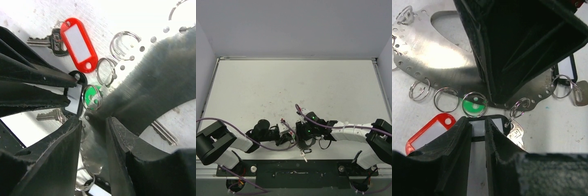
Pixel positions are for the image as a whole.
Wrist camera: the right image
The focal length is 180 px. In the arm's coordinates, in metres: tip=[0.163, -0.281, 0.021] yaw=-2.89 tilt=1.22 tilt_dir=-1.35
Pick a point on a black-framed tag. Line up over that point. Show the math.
Black-framed tag: at (478, 127)
Going straight down, the gripper lands at: (475, 123)
Gap right in the image ≈ 0.003 m
Gap up in the image ≈ -0.004 m
Image right, in the arm's axes = (cos(yaw), sin(yaw)) = (cos(-2.89), sin(-2.89)) = (-0.969, -0.249)
Image up, in the arm's axes = (-sin(yaw), cos(yaw)) = (0.249, -0.969)
Move = gap right × image right + gap up × image up = 0.003 × (-0.969, -0.249) + (-0.004) × (0.249, -0.969) = (-0.004, 0.003) m
New position = tip + move = (0.163, -0.281) + (-0.004, 0.003) = (0.159, -0.278) m
Length of the move = √((-0.004)² + 0.003²) = 0.005 m
Lined up before the move (within 0.02 m)? 0.005 < 0.02, so yes
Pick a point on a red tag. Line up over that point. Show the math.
Red tag: at (427, 132)
Going straight down, the gripper lands at: (475, 123)
Gap right in the image ≈ -0.042 m
Gap up in the image ≈ -0.010 m
Image right, in the arm's axes = (cos(yaw), sin(yaw)) = (cos(-2.89), sin(-2.89)) = (-0.969, -0.249)
Image up, in the arm's axes = (-sin(yaw), cos(yaw)) = (0.249, -0.969)
Move = gap right × image right + gap up × image up = -0.042 × (-0.969, -0.249) + (-0.010) × (0.249, -0.969) = (0.038, 0.020) m
New position = tip + move = (0.163, -0.281) + (0.038, 0.020) = (0.201, -0.261) m
Length of the move = √(0.038² + 0.020²) = 0.043 m
Lined up before the move (within 0.02 m)? 0.043 ≥ 0.02, so no
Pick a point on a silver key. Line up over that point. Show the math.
Silver key: at (516, 132)
Going straight down, the gripper lands at: (475, 123)
Gap right in the image ≈ 0.038 m
Gap up in the image ≈ -0.008 m
Image right, in the arm's axes = (cos(yaw), sin(yaw)) = (cos(-2.89), sin(-2.89)) = (-0.969, -0.249)
Image up, in the arm's axes = (-sin(yaw), cos(yaw)) = (0.249, -0.969)
Move = gap right × image right + gap up × image up = 0.038 × (-0.969, -0.249) + (-0.008) × (0.249, -0.969) = (-0.039, -0.002) m
New position = tip + move = (0.163, -0.281) + (-0.039, -0.002) = (0.124, -0.283) m
Length of the move = √((-0.039)² + (-0.002)²) = 0.039 m
Lined up before the move (within 0.02 m)? 0.039 ≥ 0.02, so no
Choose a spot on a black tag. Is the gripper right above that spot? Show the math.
Black tag: at (565, 69)
Going straight down, the gripper lands at: (475, 123)
Gap right in the image ≈ 0.094 m
Gap up in the image ≈ 0.060 m
Image right, in the arm's axes = (cos(yaw), sin(yaw)) = (cos(-2.89), sin(-2.89)) = (-0.969, -0.249)
Image up, in the arm's axes = (-sin(yaw), cos(yaw)) = (0.249, -0.969)
Move = gap right × image right + gap up × image up = 0.094 × (-0.969, -0.249) + 0.060 × (0.249, -0.969) = (-0.076, -0.082) m
New position = tip + move = (0.163, -0.281) + (-0.076, -0.082) = (0.087, -0.363) m
Length of the move = √((-0.076)² + (-0.082)²) = 0.112 m
Lined up (within 0.02 m)? 0.112 ≥ 0.02, so no
